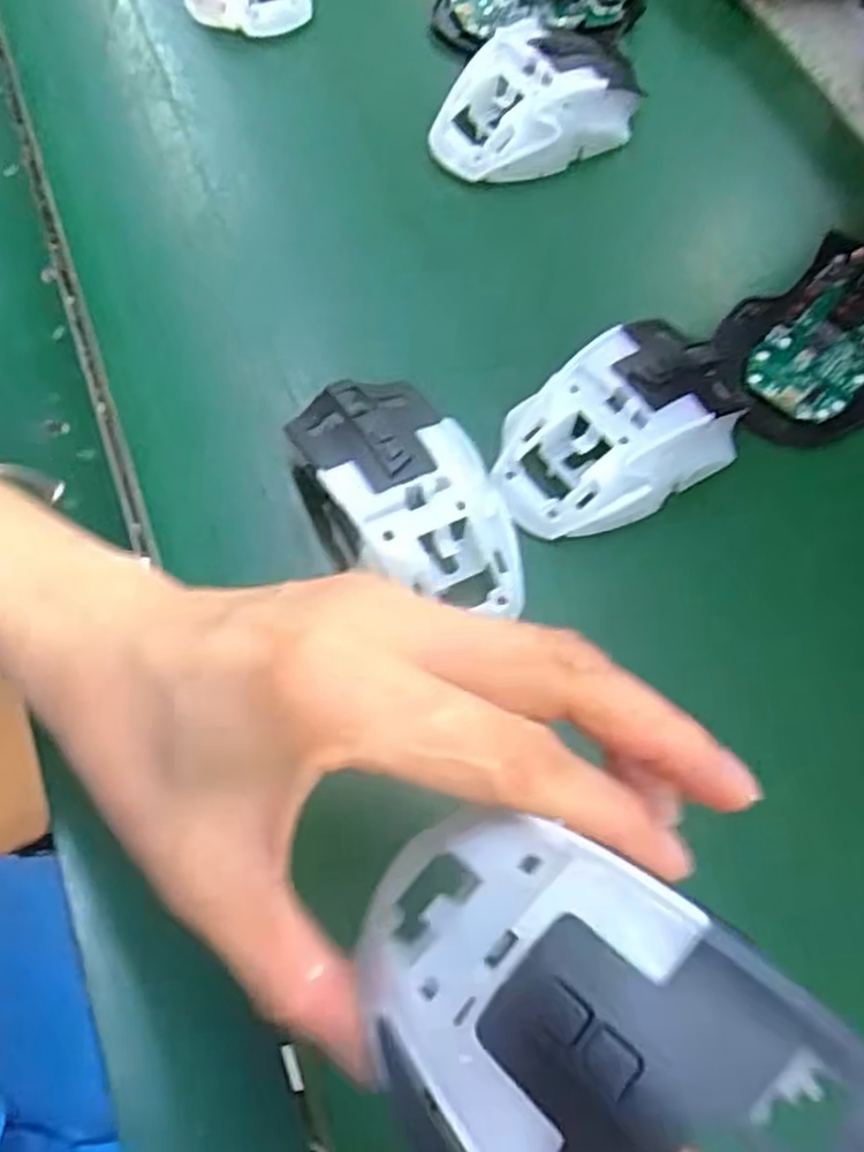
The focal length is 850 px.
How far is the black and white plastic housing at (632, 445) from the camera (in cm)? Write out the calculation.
Opposite edges: (500, 492), (713, 352)
Real size ≈ 9.8 cm
Apparent size = √((713 - 500)² + (492 - 352)²) = 255 px
Distance = focal length · real size / apparent size = 850 · 9.8 / 255 = 32.7 cm
